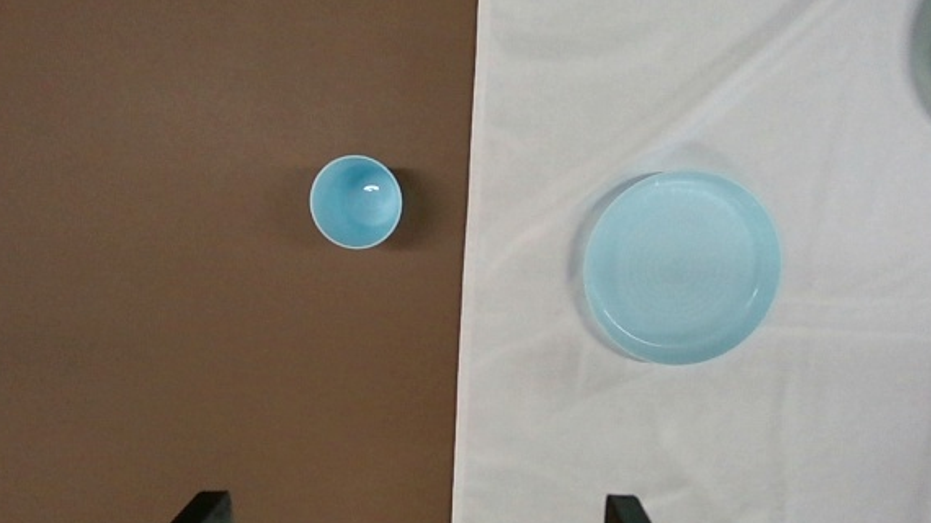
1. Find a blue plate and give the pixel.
(683, 267)
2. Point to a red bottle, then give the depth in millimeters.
Not visible
